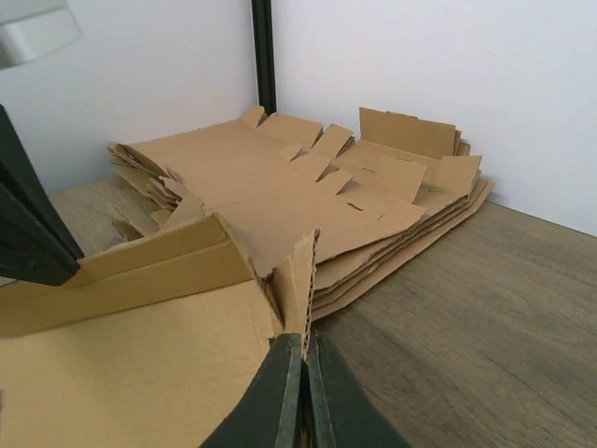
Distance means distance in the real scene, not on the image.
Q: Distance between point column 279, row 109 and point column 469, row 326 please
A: 0.653 m
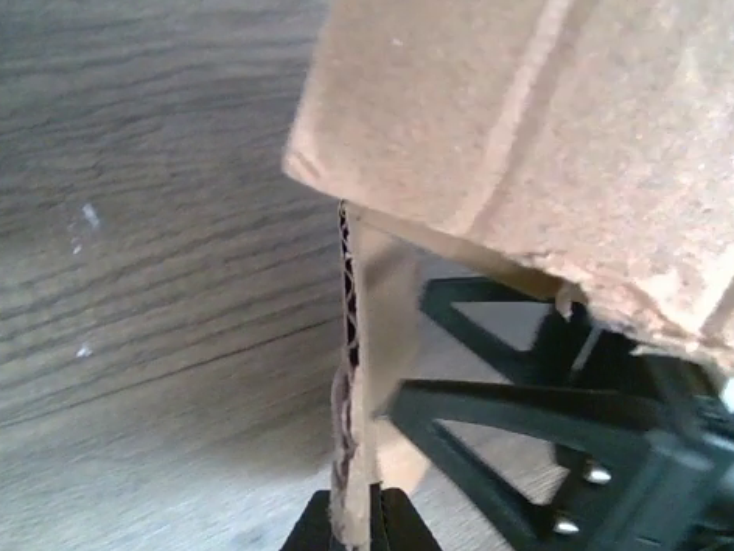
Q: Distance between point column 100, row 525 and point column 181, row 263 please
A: 0.126 m
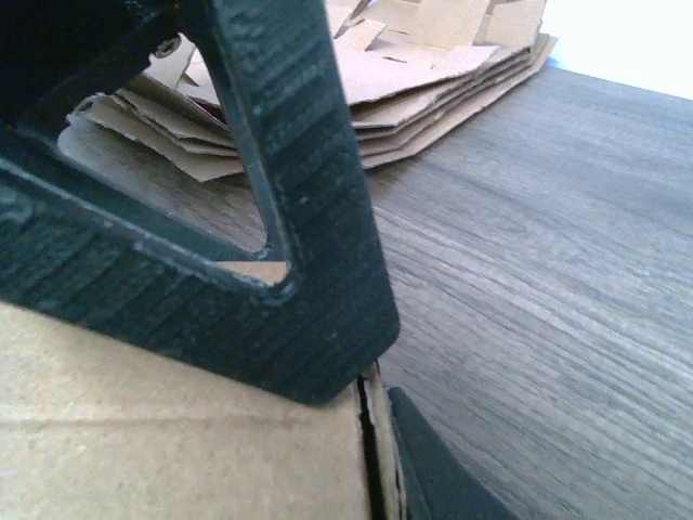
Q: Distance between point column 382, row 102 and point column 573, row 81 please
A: 0.262 m
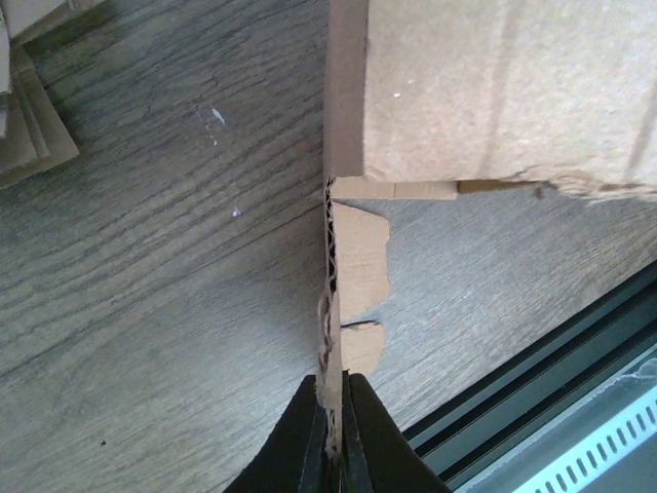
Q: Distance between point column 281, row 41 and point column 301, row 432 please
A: 0.264 m
